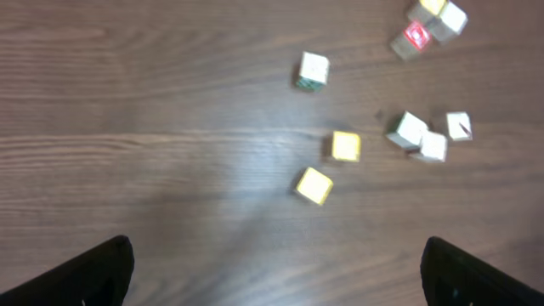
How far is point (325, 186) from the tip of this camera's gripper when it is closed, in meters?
0.22

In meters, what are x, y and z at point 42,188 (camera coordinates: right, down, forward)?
(-0.241, 0.036, 0.285)

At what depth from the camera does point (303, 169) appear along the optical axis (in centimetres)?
33.3

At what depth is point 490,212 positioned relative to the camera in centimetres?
37.0

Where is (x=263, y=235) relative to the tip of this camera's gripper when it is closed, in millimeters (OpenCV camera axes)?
(-10, 60, 223)

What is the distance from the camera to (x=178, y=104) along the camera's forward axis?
31.6 centimetres

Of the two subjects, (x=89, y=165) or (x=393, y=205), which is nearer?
(x=89, y=165)

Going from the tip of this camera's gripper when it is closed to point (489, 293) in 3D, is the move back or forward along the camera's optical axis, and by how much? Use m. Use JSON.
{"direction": "back", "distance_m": 0.030}

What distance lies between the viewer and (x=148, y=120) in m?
0.31

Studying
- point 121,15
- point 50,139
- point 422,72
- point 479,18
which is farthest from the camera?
point 479,18

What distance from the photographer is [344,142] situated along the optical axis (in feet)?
1.03

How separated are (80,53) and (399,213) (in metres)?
0.42

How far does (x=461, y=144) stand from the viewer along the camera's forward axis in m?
0.37

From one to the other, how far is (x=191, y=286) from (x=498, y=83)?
19.23 inches

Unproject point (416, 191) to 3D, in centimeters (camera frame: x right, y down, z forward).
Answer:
(18.5, 4.9, 35.5)

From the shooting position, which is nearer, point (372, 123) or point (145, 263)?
point (145, 263)

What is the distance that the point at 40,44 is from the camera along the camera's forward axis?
298mm

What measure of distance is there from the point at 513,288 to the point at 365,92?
1.052 feet

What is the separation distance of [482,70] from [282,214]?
35.0 cm

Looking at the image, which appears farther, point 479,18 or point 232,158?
point 479,18

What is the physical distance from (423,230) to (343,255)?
0.11 m

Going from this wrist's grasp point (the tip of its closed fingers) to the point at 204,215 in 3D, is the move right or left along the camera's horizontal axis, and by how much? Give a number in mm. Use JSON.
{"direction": "left", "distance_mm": 76}

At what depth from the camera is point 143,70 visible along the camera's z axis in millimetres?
313

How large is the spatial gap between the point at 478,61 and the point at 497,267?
284 mm

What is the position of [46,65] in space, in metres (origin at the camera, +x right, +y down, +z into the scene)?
(-0.246, -0.096, 0.297)

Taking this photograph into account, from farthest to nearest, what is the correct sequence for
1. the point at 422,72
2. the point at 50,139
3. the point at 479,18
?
1. the point at 479,18
2. the point at 422,72
3. the point at 50,139

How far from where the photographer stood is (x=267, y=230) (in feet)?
1.05
